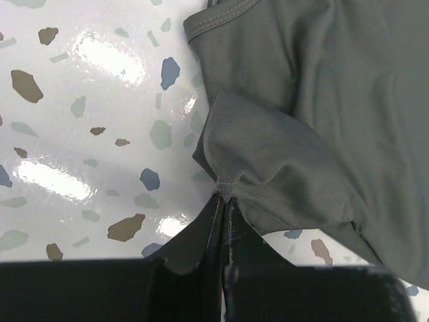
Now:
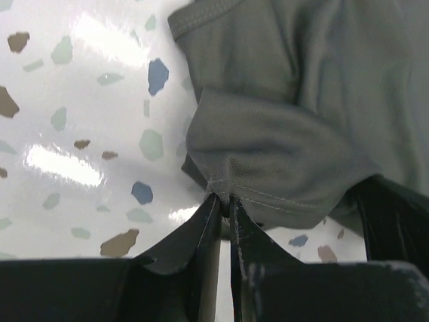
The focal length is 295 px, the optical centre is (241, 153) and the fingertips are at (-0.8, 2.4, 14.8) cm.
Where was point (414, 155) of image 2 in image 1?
[401, 156]
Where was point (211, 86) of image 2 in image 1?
[221, 86]
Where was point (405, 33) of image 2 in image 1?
[390, 45]
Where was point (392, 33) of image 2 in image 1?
[379, 44]
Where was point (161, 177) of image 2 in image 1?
[168, 165]
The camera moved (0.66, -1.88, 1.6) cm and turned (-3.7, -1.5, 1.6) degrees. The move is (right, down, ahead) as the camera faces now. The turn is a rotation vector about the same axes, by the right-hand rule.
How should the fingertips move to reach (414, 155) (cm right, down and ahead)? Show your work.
Same point in image 1: (401, 156)
Lens distortion: small
Corrected for the turn = (401, 156) rotated by (3.7, 1.5, -1.6) degrees = (411, 132)
Shift in y = 132 - 155 = -23 px
Pixels from centre = 132 - 153 = -21 px
Depth = (focal length · move down - pixels from centre · move ahead) / shift = (295 · (-1.88) - (-21) · 1.6) / (-23) = (-554.6 - (-33.6)) / (-23) = -521 / (-23) = 22.7 cm
Right of the camera = (x - centre x) · depth / focal length = (414 - 241) · 22.7 / 295 = 13.3 cm
Down from the camera = (y - centre y) · depth / focal length = (155 - 153) · 22.7 / 295 = 0.2 cm
Offset = (right, down, depth) - fingertips = (13.3, 0.2, 22.7) - (-0.8, 2.4, 14.8) = (14.1, -2.2, 7.9) cm
If I closed now, would that point be between the fingertips? no
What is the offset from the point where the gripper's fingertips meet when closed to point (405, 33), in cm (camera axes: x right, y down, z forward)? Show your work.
Same point in image 1: (390, 45)
Lens distortion: small
Corrected for the turn = (390, 45) rotated by (3.7, 1.5, -1.6) degrees = (401, 17)
Shift in y = 17 - 33 = -16 px
Pixels from centre = 17 - 153 = -136 px
Depth = (focal length · move down - pixels from centre · move ahead) / shift = (295 · (-1.88) - (-136) · 1.6) / (-16) = (-554.6 - (-217.6)) / (-16) = -337 / (-16) = 21.1 cm
Right of the camera ≈ 11.9 cm
Down from the camera ≈ -8.7 cm
Offset = (right, down, depth) - fingertips = (11.9, -8.7, 21.1) - (-0.8, 2.4, 14.8) = (12.7, -11.1, 6.3) cm
If I closed now, would that point be between the fingertips? no
